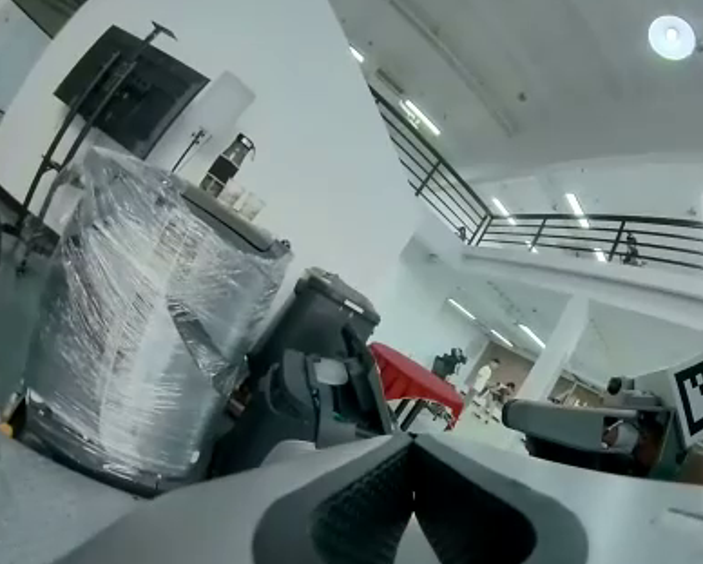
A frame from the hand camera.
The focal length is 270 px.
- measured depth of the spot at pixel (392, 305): 5.5 m
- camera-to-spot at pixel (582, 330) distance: 2.3 m
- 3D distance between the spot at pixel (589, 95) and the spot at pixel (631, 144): 1.0 m
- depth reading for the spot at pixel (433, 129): 6.2 m
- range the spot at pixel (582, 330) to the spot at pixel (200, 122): 3.9 m
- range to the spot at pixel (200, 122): 1.7 m
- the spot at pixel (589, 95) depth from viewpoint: 2.9 m
